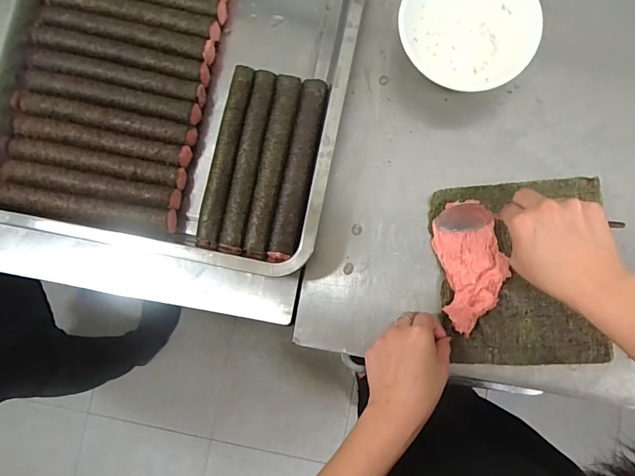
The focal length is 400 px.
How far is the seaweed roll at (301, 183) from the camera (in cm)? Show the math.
Opposite edges: (319, 79), (279, 262)
True span: about 20.8 cm
Apparent span = sqrt((319 - 279)^2 + (262 - 79)^2) = 187 px
Distance = focal length * true span / apparent span = 400 * 20.8 / 187 = 44.5 cm
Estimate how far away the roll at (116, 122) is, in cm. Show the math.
Opposite edges: (12, 98), (197, 138)
True span: about 21.4 cm
Apparent span = sqrt((197 - 12)^2 + (138 - 98)^2) = 189 px
Distance = focal length * true span / apparent span = 400 * 21.4 / 189 = 45.3 cm
